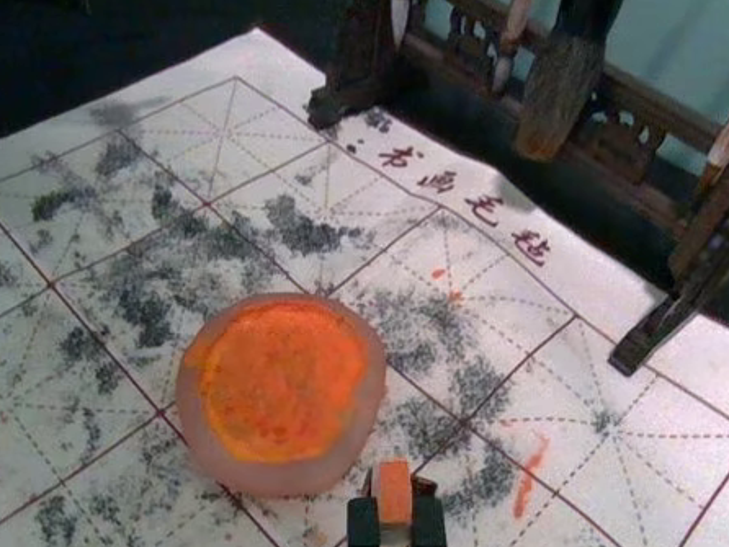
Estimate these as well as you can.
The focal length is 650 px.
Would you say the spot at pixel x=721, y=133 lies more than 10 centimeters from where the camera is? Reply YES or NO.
YES.
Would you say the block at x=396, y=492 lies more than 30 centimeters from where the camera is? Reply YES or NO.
NO.
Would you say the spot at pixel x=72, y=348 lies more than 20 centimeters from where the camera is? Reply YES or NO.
YES.
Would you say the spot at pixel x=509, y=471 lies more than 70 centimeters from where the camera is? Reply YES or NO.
NO.
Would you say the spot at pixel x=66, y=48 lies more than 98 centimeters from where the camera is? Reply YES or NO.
NO.
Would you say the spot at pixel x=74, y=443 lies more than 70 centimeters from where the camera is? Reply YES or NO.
NO.
